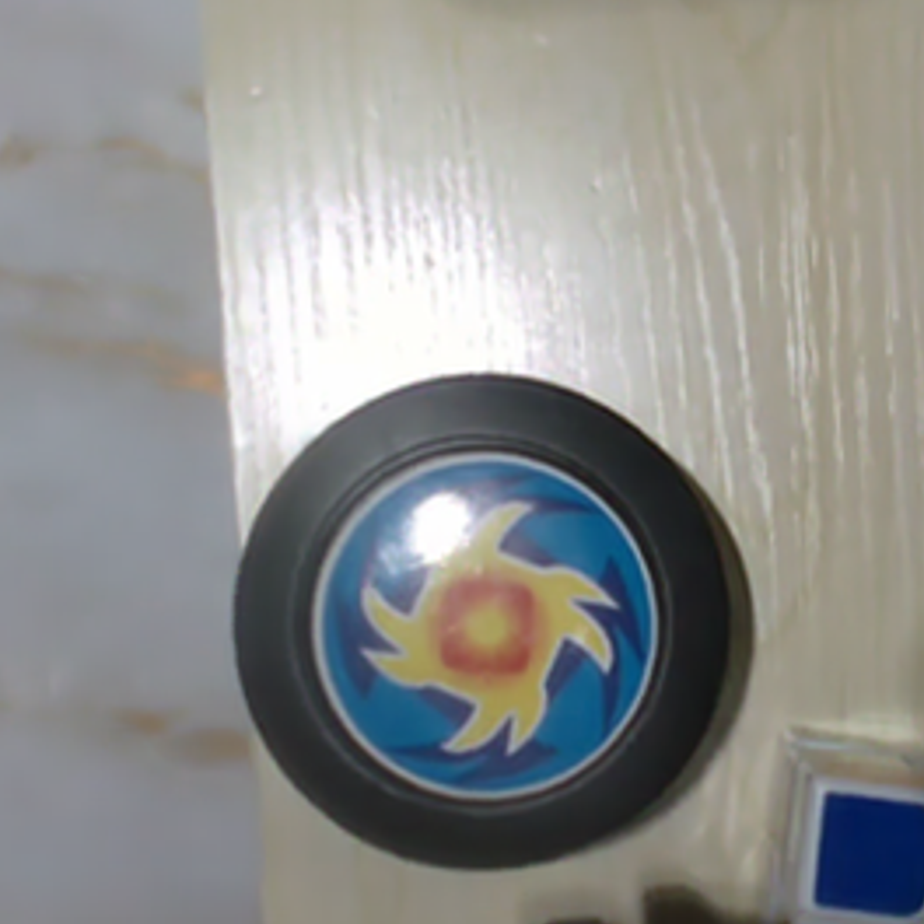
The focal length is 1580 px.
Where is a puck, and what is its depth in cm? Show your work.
Position in the image: (481, 579)
Endpoints: (236, 621), (733, 621)
Span in pixels = 733 − 236 = 497 px
Actual span ≈ 7.3 cm
Distance from the camera = focal length × actual span ÷ span in pixels = 1580 × 7.3 ÷ 497 = 23.2 cm
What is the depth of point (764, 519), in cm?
26.1
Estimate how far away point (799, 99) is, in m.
0.260
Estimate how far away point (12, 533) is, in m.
0.389
